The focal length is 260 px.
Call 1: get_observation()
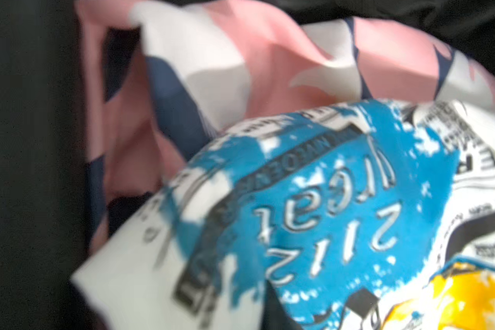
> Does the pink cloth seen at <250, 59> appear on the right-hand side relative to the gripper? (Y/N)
Y
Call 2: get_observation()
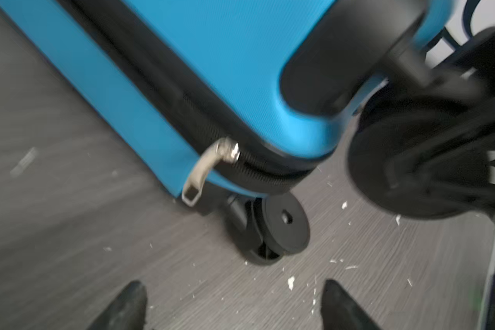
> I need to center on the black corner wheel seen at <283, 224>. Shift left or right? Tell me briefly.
It's right for the black corner wheel seen at <283, 224>.
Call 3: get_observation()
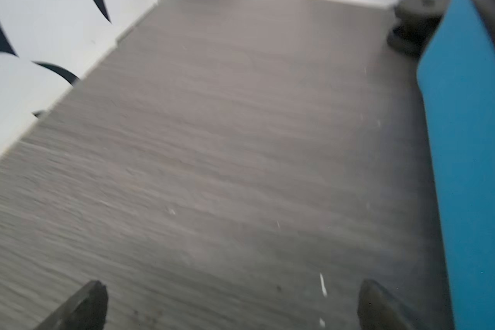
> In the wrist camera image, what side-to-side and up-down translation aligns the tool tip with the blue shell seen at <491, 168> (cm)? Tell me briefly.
Adjust 13.1 centimeters to the right and 2.3 centimeters up.
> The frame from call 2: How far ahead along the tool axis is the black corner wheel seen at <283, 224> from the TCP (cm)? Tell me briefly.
Close to 11.0 centimeters.
